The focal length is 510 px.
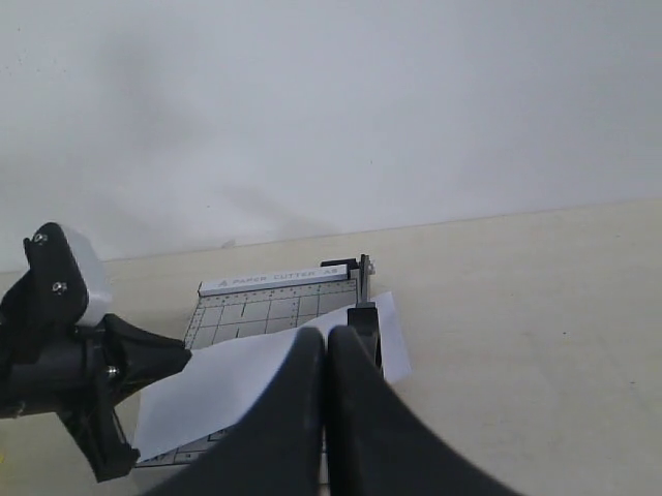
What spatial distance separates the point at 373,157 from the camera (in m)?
0.631

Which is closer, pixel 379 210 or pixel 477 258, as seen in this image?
pixel 477 258

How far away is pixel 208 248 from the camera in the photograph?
2.367 ft

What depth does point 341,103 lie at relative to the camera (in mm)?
598

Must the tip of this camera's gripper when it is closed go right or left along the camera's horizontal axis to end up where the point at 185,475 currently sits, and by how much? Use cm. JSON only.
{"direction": "left", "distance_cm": 1.7}

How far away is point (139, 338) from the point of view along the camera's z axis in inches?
14.85

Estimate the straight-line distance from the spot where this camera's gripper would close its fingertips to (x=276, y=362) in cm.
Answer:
34.7

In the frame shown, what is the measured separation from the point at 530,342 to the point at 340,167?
29.8 cm

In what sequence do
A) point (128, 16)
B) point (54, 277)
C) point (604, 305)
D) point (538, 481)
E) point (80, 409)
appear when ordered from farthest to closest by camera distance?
point (128, 16) → point (604, 305) → point (538, 481) → point (80, 409) → point (54, 277)

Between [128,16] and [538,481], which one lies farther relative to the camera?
[128,16]

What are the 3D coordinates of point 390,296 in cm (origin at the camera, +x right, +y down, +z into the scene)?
(7.1, 8.4, 56.2)

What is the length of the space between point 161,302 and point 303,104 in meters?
0.295

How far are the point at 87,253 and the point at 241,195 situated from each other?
358 mm

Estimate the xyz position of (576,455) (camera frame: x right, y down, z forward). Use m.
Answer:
(0.182, 0.171, 0.375)

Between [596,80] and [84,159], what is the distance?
0.619 meters

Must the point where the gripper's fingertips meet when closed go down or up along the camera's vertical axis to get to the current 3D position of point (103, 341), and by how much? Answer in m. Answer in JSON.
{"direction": "down", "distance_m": 0.048}

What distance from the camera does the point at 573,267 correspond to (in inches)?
21.78

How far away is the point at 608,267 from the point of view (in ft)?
1.783

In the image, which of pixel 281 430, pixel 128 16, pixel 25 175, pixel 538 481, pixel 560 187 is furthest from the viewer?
pixel 25 175

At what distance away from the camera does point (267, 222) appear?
694 millimetres

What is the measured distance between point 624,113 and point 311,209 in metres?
0.382

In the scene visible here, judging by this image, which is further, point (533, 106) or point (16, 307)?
point (533, 106)

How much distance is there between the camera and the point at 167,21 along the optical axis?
1.853ft

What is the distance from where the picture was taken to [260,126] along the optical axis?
0.621 metres

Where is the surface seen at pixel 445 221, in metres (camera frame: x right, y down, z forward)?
(0.157, 0.003, 0.673)

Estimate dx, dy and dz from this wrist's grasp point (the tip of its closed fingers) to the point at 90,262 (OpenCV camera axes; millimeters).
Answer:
(-145, -7, 197)

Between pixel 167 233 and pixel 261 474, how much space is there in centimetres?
68.6
